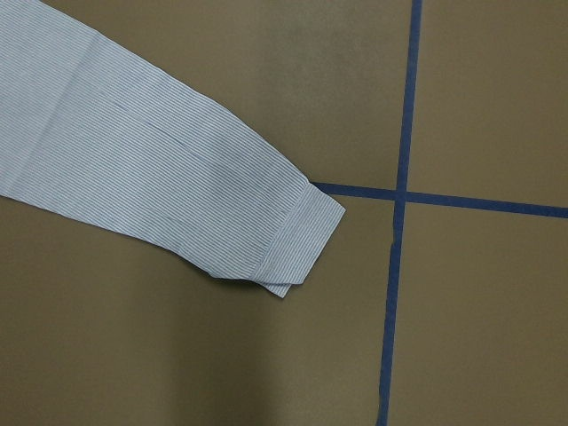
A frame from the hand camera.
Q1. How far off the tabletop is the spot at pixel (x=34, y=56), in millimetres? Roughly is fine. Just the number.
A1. 0

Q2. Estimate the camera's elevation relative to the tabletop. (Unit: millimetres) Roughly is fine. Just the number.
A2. 386

